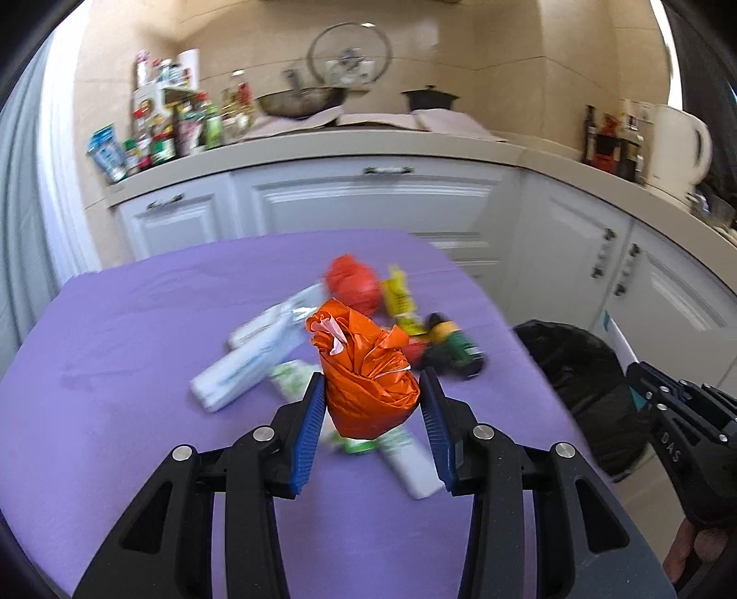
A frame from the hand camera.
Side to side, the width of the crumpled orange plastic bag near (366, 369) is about 33mm.
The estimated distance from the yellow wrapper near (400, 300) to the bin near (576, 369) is 342mm.
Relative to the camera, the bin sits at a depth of 370mm.
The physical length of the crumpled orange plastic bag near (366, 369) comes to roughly 56mm.
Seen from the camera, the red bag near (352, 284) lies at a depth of 261mm.
